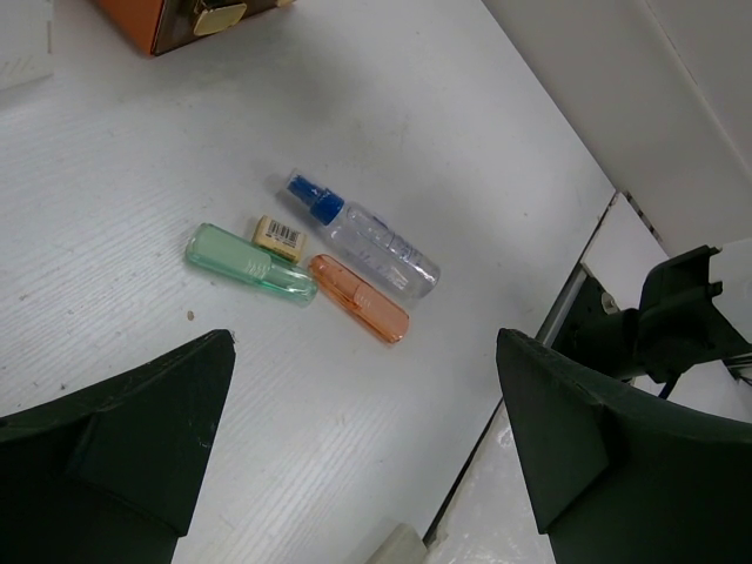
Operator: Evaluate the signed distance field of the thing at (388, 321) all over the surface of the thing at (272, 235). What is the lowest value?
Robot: 1.0 centimeters
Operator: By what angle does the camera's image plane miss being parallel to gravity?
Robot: 51 degrees
